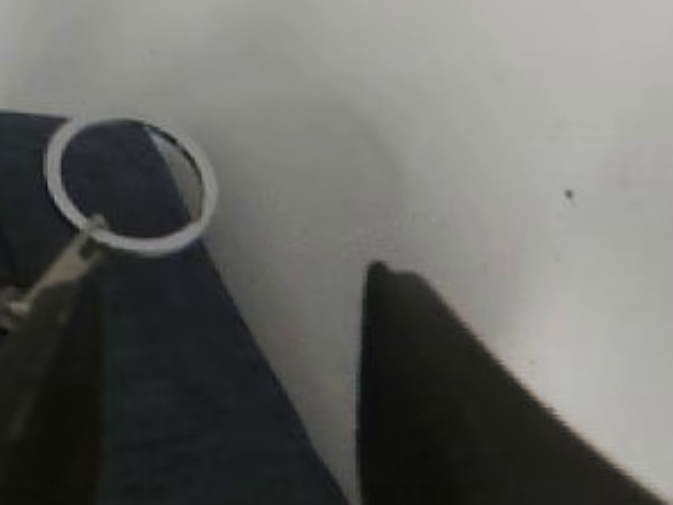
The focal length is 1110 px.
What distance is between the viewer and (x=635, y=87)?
21.9 centimetres

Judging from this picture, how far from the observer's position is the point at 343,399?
0.239 meters

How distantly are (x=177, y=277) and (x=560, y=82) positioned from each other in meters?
0.086

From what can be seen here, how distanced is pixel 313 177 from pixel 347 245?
1.8cm

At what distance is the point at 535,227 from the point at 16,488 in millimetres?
157

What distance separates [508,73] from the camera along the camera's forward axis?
0.233 m

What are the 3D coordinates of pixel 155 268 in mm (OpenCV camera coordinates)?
(-35, 3, 215)

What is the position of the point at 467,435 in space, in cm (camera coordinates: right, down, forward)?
(1.0, 1.4, 8.9)

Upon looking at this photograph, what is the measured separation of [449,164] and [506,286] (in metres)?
0.029

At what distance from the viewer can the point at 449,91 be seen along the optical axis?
0.239 metres

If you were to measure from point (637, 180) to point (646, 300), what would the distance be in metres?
0.023

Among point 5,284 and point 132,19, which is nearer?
point 5,284

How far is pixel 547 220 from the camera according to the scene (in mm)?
224

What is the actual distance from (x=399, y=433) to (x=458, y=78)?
144 mm

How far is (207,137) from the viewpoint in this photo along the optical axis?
27.0 cm

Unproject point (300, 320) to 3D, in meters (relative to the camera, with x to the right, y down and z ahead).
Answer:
(-0.008, 0.015, 0.248)

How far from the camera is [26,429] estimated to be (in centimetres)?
8.7

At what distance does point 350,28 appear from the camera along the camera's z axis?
0.833ft

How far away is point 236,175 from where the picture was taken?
0.865ft
